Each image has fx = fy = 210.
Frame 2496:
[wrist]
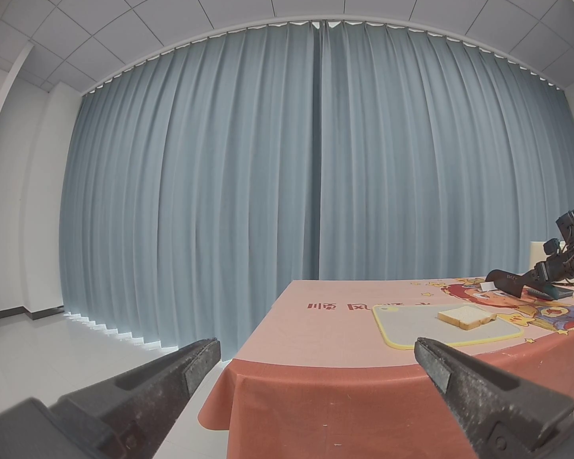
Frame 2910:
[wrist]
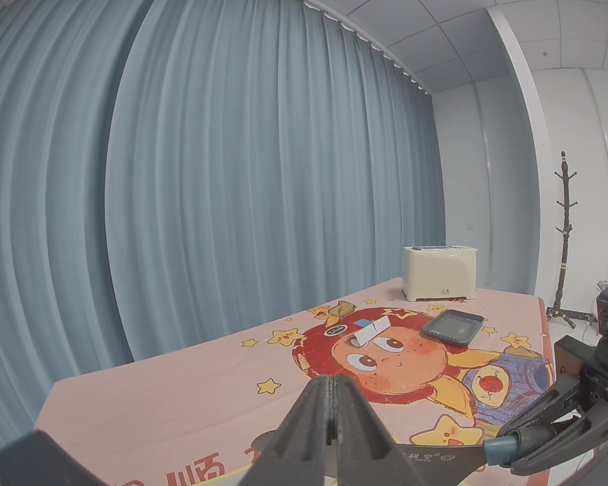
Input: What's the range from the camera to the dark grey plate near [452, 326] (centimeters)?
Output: 37.4 cm
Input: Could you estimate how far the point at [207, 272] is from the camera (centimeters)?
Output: 90.6 cm
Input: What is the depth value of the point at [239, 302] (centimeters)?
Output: 99.0 cm
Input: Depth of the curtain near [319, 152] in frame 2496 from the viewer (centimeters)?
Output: 129.8 cm
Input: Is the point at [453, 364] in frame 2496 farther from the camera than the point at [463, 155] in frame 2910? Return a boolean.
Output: false
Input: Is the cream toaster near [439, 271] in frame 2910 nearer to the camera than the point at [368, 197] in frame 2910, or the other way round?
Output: the cream toaster near [439, 271] in frame 2910
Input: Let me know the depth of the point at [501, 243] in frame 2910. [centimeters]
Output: 192.2 cm
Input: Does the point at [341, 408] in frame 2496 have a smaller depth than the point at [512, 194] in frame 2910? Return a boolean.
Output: true
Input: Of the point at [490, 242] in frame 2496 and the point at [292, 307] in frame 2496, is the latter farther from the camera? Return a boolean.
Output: false
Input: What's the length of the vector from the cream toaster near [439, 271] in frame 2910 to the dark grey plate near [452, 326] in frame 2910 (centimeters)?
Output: 21.4 cm
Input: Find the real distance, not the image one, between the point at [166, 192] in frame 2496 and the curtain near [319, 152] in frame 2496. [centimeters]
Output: 117.0 cm
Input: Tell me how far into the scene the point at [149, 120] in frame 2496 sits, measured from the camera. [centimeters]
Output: 157.5 cm
